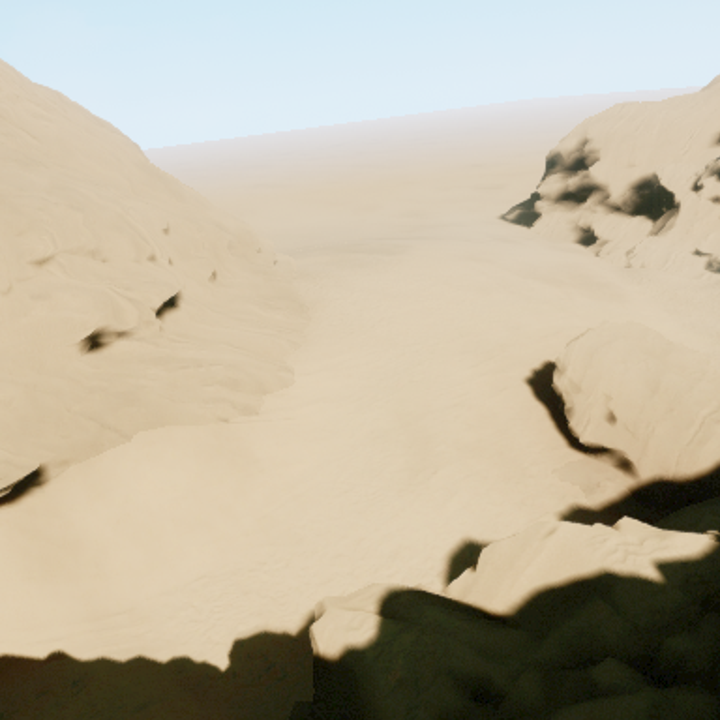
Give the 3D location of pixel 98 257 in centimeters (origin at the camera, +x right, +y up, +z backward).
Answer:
(-1226, 478, -2646)

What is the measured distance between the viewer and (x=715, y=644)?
25.3 feet

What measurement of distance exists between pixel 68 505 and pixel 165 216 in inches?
731

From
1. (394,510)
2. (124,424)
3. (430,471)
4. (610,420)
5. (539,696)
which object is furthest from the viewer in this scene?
(610,420)

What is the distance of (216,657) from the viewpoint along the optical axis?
782 inches

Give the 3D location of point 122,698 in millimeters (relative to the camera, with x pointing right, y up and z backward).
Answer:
(-7066, -9961, -17527)

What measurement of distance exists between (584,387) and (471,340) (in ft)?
28.7

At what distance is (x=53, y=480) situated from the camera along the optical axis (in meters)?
21.9

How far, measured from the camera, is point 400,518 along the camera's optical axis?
85.5 ft

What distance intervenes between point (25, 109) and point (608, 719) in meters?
35.6

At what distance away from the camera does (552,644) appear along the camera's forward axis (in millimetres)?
8685

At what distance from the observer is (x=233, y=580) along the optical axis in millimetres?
22631

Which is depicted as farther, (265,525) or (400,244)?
(400,244)

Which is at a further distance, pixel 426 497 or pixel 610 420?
pixel 610 420

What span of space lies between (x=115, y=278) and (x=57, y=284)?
308 cm

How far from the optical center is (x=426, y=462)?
28.8 meters

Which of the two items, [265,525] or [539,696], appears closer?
[539,696]

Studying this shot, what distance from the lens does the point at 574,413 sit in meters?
31.3

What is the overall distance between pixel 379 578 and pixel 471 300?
24865 millimetres

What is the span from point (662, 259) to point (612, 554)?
5937 cm

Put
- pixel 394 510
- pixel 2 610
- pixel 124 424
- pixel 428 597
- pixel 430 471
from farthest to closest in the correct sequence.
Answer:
pixel 430 471 > pixel 394 510 > pixel 124 424 > pixel 2 610 > pixel 428 597

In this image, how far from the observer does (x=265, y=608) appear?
2189 centimetres

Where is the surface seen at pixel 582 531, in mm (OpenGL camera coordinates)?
(3326, -2601, -9911)
